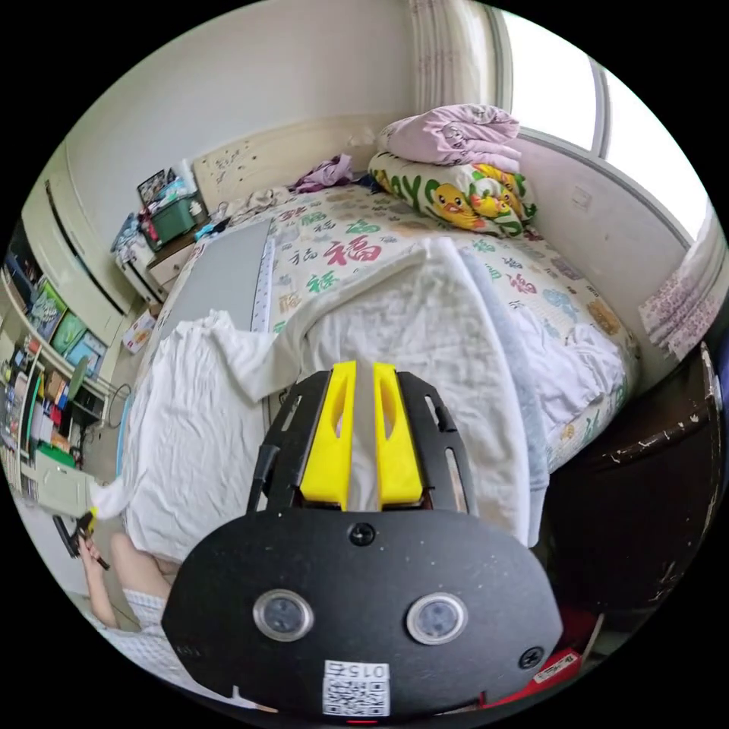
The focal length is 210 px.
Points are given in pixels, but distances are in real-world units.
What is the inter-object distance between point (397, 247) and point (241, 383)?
75.6 cm

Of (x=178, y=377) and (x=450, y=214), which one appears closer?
(x=178, y=377)

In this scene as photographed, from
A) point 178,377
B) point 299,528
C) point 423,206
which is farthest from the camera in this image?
point 423,206

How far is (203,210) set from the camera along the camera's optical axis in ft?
4.379

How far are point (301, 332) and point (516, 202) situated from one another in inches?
49.78

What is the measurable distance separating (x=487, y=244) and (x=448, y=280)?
2.879 ft

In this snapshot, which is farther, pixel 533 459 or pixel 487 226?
pixel 487 226

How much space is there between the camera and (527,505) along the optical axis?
110 millimetres

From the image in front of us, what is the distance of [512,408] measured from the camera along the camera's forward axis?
148 millimetres

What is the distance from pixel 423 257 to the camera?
0.245 meters

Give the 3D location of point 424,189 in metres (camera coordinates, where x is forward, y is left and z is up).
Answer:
(0.771, -0.273, 0.837)

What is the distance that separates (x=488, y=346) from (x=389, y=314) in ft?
0.405

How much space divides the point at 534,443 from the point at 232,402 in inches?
23.32

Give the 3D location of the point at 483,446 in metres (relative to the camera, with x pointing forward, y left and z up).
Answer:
(0.146, -0.092, -0.061)

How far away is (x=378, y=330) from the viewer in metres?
0.254

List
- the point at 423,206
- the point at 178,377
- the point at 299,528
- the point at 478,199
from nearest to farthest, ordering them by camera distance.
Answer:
the point at 299,528
the point at 178,377
the point at 478,199
the point at 423,206

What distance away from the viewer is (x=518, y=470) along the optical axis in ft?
0.409

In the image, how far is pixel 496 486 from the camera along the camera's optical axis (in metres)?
0.127

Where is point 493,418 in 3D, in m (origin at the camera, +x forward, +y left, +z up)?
(0.151, -0.103, -0.040)

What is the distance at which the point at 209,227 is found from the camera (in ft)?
3.967

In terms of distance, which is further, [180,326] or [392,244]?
[392,244]

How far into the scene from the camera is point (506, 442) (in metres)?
0.138

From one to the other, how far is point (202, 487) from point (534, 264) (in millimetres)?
1419
